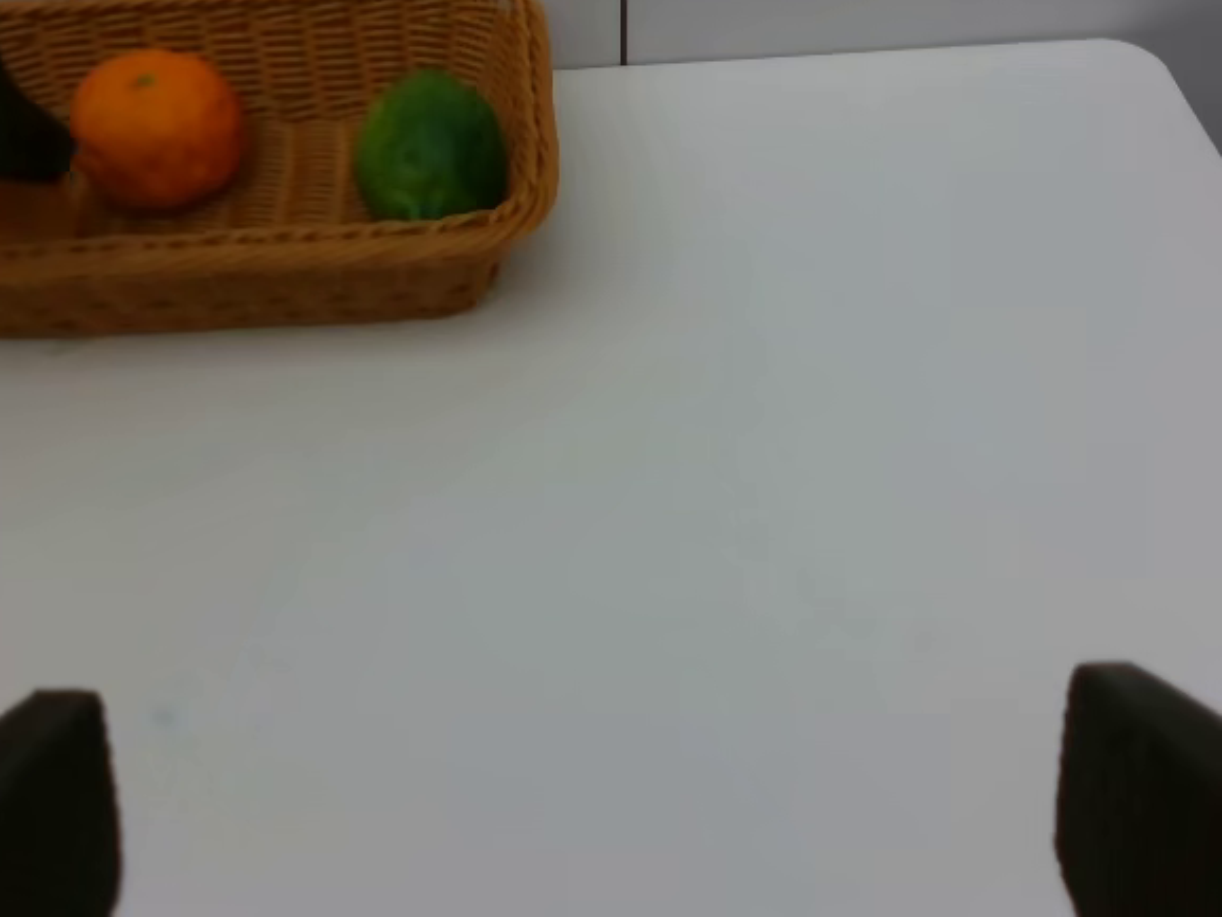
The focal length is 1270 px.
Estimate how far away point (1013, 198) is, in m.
0.580
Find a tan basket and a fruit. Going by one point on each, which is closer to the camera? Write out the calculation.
Tan basket: pixel (286, 248), depth ≈ 47.5 cm
Fruit: pixel (155, 117), depth ≈ 54.5 cm
Compare the depths: 47.5 < 54.5
Closer to the camera: tan basket
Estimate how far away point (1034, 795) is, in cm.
38.2
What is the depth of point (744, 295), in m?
0.543
